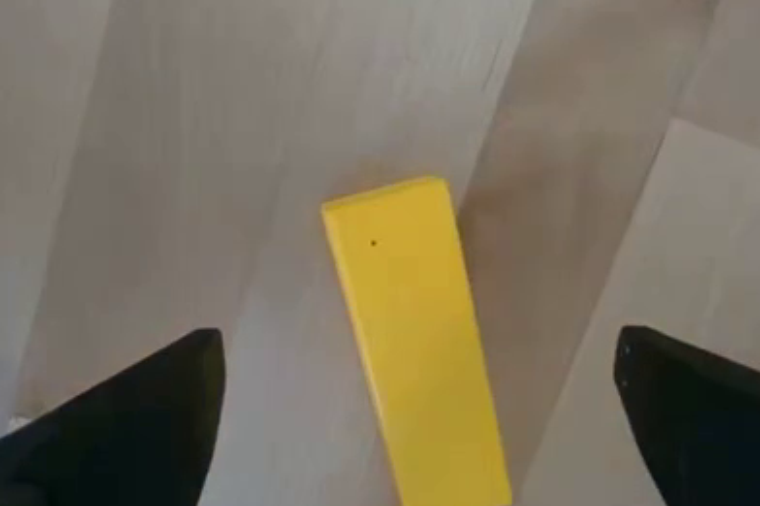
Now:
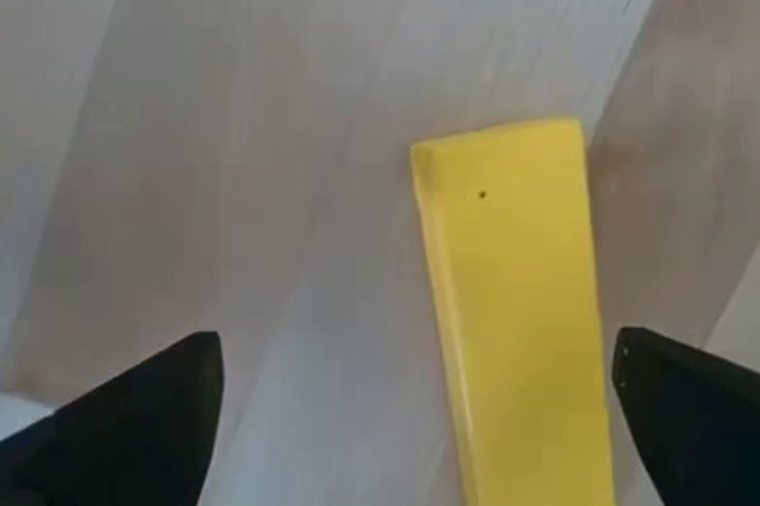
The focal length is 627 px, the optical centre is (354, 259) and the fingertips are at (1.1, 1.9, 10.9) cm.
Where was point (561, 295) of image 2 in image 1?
[445, 315]
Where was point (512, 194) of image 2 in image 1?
[397, 242]
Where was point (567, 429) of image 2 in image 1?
[462, 417]
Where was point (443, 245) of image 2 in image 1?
[348, 280]
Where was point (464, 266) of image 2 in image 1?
[365, 297]
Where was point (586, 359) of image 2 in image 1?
[471, 364]
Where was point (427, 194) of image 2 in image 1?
[334, 242]
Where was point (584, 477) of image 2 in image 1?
[480, 455]
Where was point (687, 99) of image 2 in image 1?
[544, 149]
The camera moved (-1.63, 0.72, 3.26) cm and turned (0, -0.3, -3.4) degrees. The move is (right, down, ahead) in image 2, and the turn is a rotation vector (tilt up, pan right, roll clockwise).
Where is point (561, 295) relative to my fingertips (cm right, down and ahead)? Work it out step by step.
In image 1: (445, 315)
Lens distortion: small
With the camera's turn undone = (445, 315) rotated by (0, 0.3, 3.4) degrees = (445, 320)
Disparity in x = 445 - 561 = -116 px
Pixels from centre = 445 - 354 = 91 px
Depth = (focal length * move right - pixels from centre * move ahead) / disparity = (627 * (-1.63) - 91 * 3.26) / (-116) = (-1022.01 - 296.66) / (-116) = -1318.67 / (-116) = 11.4 cm
Right of the camera = (x - centre x) * depth / focal length = (561 - 354) * 11.4 / 627 = 3.8 cm
Down from the camera = (y - centre y) * depth / focal length = (295 - 259) * 11.4 / 627 = 0.7 cm
Offset = (right, down, depth) - fingertips = (3.8, 0.7, 11.4) - (1.1, 1.9, 10.9) = (2.7, -1.2, 0.5) cm
Between the fingers? maybe
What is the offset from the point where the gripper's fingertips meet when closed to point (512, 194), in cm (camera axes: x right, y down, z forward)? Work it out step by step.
In image 1: (397, 242)
Lens distortion: small
With the camera's turn undone = (397, 242) rotated by (0, 0.3, 3.4) degrees = (401, 245)
Disparity in x = 401 - 512 = -111 px
Pixels from centre = 401 - 354 = 47 px
Depth = (focal length * move right - pixels from centre * move ahead) / disparity = (627 * (-1.63) - 47 * 3.26) / (-111) = (-1022.01 - 153.22) / (-111) = -1175.23 / (-111) = 10.6 cm
Right of the camera = (x - centre x) * depth / focal length = (512 - 354) * 10.6 / 627 = 2.7 cm
Down from the camera = (y - centre y) * depth / focal length = (194 - 259) * 10.6 / 627 = -1.1 cm
Offset = (right, down, depth) - fingertips = (2.7, -1.1, 10.6) - (1.1, 1.9, 10.9) = (1.6, -3.0, -0.3) cm
Between the fingers? no
